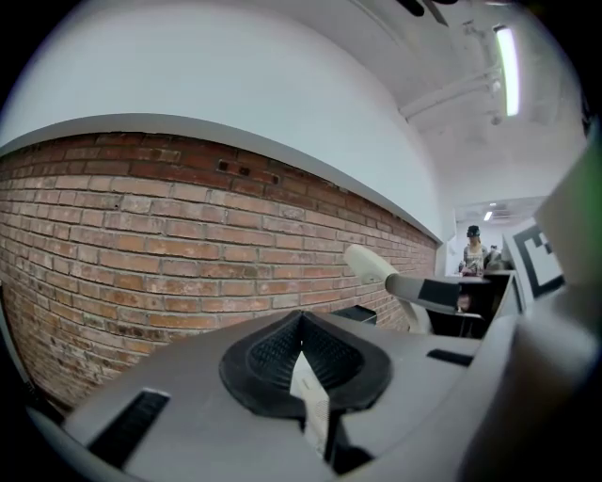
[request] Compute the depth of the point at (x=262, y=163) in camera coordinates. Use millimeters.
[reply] 500 millimeters
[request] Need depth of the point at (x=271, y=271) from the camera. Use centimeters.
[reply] 51.4 centimeters
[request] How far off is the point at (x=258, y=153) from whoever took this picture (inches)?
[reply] 19.2 inches
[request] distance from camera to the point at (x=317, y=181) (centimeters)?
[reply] 63.1 centimeters
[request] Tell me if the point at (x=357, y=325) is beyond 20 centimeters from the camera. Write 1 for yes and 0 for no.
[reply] 0
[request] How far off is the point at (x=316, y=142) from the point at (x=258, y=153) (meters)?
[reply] 0.226 meters
